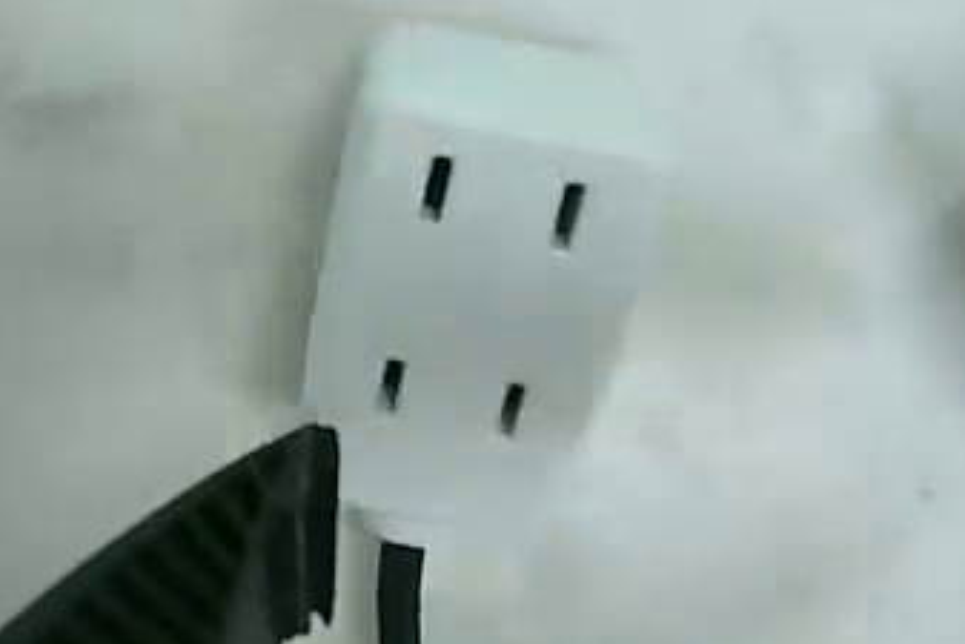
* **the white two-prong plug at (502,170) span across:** 3.3cm
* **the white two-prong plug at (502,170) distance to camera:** 13.3cm
